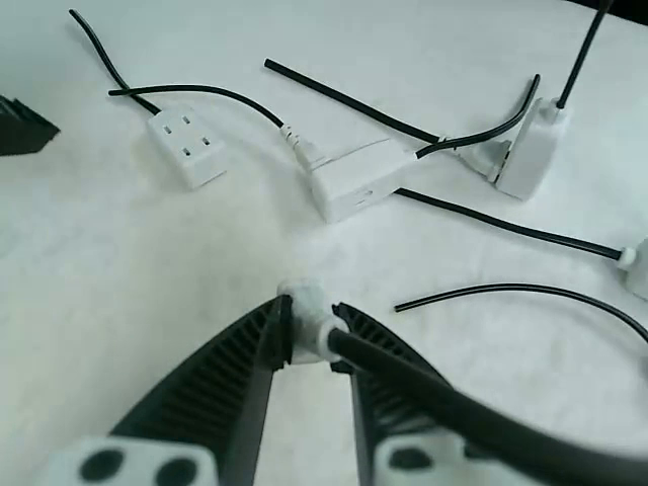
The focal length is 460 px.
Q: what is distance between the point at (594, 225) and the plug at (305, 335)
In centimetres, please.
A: 19.9 cm.
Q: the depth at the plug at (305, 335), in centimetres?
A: 12.1 cm.
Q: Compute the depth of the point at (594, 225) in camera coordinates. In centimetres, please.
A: 24.6 cm.
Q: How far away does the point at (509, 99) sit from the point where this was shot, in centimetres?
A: 29.3 cm.
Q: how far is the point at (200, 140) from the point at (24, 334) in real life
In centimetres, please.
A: 13.5 cm.
